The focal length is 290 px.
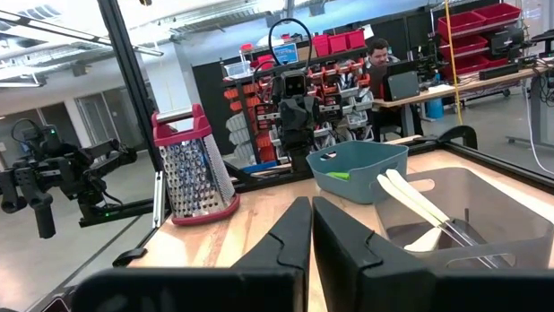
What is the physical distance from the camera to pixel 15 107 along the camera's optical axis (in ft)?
14.421

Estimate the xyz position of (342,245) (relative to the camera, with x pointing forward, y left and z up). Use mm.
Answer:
(68, -16, -21)

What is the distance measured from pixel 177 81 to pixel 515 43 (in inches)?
182.82

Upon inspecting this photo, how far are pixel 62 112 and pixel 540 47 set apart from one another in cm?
640.1

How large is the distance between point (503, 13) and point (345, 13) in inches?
77.34

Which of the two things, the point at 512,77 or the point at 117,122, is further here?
the point at 117,122

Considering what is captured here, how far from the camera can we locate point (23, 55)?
4270 millimetres

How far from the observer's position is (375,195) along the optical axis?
428 millimetres

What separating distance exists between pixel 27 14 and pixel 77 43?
2.438ft

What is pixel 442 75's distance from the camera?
3.168 m

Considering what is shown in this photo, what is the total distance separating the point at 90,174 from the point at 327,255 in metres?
0.838

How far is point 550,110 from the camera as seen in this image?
270.0 cm

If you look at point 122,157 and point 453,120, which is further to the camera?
point 453,120

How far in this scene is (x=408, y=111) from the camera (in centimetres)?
243.1

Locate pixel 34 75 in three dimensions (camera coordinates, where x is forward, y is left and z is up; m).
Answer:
(4.404, 3.647, 1.206)

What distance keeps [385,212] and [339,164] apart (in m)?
0.318

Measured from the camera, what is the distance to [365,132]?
237.6 cm

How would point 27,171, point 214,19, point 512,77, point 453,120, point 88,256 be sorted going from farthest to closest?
point 214,19 > point 453,120 > point 88,256 > point 512,77 > point 27,171

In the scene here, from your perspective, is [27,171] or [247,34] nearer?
[27,171]

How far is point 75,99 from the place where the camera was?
4.483 m

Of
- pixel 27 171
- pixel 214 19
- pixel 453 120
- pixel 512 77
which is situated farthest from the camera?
pixel 214 19

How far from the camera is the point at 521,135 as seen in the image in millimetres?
2897

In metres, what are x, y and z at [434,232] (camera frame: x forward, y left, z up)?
(0.333, -0.183, -0.089)
